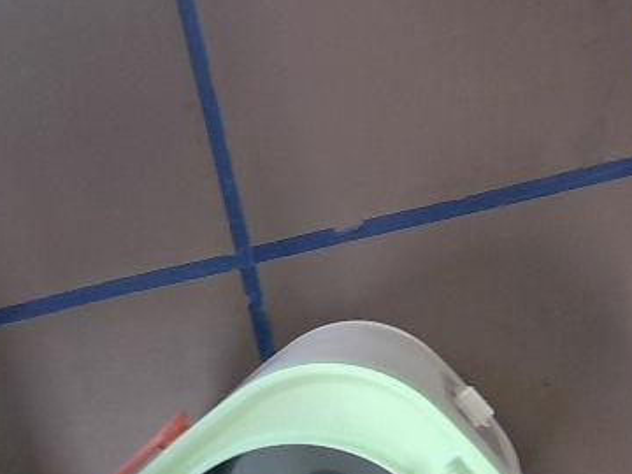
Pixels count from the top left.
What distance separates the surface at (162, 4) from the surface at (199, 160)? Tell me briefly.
About 8.9cm, straight-line.
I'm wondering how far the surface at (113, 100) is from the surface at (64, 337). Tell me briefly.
Around 14.4cm.
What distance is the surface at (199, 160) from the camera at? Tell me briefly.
About 46.9cm from the camera.
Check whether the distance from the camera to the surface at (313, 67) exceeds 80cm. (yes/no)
no
